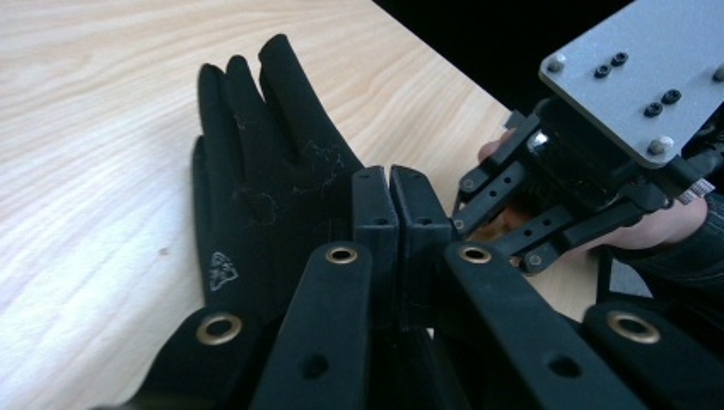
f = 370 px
- depth check: pixel (110, 330) vs pixel (147, 169), which is farther
- Pixel (147, 169).
- depth check: the black glove at (258, 195) vs pixel (332, 265), which is farther
- The black glove at (258, 195).
- depth check: pixel (390, 72) vs pixel (217, 181), which is farther
- Pixel (390, 72).
- depth check: pixel (687, 19) vs pixel (299, 115), which is farther
- Pixel (299, 115).
- If I drew a straight line from the black glove at (258, 195) to pixel (390, 72), how long would it be?
- 20.9 cm.
- Judging from the image, how far is pixel (687, 19) from pixel (299, 115)?
- 16.0 cm.
